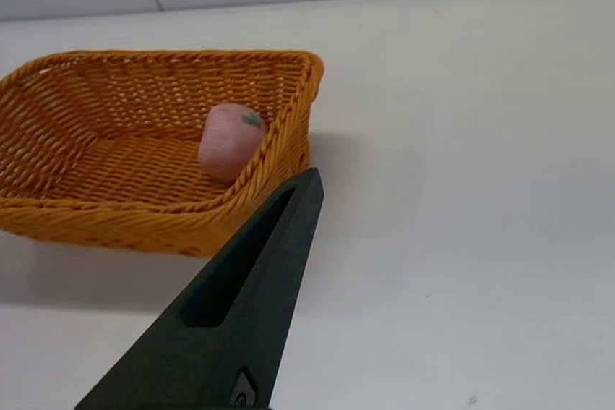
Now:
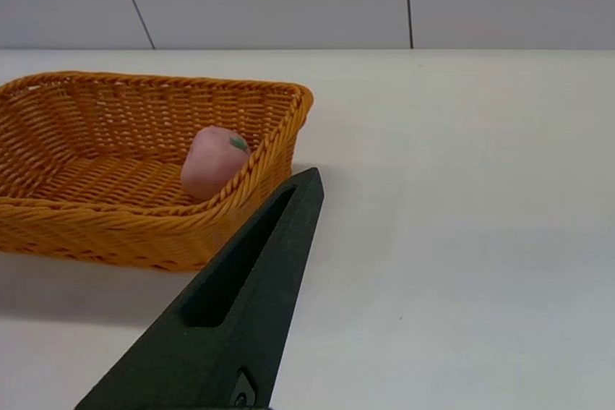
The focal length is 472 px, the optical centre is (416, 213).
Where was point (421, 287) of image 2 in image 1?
[445, 265]
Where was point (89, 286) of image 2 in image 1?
[123, 276]
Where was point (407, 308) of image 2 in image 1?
[432, 288]
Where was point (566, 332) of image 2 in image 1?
[592, 309]
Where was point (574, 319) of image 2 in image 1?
[601, 294]
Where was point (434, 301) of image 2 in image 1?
[458, 279]
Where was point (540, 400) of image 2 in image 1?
[565, 382]
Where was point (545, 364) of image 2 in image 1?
[571, 343]
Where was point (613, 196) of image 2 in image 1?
out of view
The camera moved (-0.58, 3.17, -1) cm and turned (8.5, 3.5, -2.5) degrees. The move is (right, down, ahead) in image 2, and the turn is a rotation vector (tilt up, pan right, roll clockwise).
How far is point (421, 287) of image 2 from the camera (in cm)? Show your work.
Match in image 1: (445, 265)
Lens distortion: small
Without the rotation = (445, 265) rotated by (-8.5, -3.5, 2.5) degrees = (413, 338)
Shift in y = 338 - 287 = 51 px
Pixels from centre = 338 - 213 = 125 px
Depth = (focal length · move down - pixels from centre · move ahead) / shift = (472 · 3.17 - 125 · (-1)) / 51 = (1496.24 - (-125)) / 51 = 1621.24 / 51 = 31.8 cm
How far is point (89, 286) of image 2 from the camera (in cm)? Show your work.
Match in image 1: (123, 276)
Lens distortion: too large to triangulate
Depth by eye ≈ 31.5 cm
